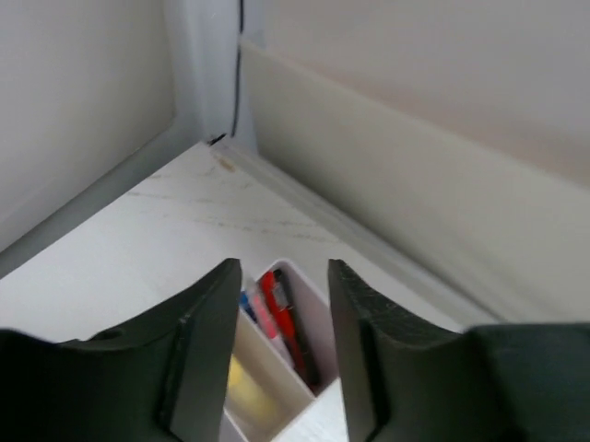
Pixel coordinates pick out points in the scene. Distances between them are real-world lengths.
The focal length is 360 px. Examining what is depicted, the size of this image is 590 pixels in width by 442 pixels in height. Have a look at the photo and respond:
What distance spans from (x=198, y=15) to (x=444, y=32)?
352mm

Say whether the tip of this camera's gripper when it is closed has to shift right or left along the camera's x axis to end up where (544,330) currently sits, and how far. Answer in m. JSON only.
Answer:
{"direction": "right", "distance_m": 0.029}

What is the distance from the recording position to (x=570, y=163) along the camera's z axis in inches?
11.22

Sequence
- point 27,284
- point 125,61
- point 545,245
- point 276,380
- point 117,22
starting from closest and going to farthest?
point 276,380, point 545,245, point 27,284, point 117,22, point 125,61

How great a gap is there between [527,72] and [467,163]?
0.091 metres

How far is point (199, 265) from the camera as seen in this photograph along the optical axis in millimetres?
414

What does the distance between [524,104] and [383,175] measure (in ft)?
0.554

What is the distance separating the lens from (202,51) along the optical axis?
544 millimetres

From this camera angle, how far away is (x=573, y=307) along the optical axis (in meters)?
0.357

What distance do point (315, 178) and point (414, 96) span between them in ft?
0.696

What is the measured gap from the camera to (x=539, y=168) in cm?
30.1

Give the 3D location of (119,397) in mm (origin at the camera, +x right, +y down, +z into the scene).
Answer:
(-26, 25, 53)

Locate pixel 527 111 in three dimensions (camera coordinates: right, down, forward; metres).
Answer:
(0.183, -0.091, 0.284)

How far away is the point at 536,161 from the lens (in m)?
0.302

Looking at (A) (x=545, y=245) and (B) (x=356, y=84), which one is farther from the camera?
(B) (x=356, y=84)

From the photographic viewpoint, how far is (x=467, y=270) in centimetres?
42.7

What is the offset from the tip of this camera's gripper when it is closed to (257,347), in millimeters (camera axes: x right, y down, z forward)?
(-25, 78, 130)

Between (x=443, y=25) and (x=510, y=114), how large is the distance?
91mm

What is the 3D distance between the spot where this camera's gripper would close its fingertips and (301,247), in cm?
30.1

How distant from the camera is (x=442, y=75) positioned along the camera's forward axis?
313 mm

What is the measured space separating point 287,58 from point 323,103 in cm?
7.0

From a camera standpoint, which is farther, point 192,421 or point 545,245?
point 545,245

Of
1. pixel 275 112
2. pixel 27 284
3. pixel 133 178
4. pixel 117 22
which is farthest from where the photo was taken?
pixel 133 178

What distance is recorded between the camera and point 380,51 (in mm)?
340

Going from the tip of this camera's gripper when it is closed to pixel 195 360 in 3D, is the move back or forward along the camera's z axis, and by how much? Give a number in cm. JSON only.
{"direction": "back", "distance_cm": 7.0}

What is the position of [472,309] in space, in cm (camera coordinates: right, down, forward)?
(22.0, 10.5, 45.1)

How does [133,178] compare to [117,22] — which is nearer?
[117,22]
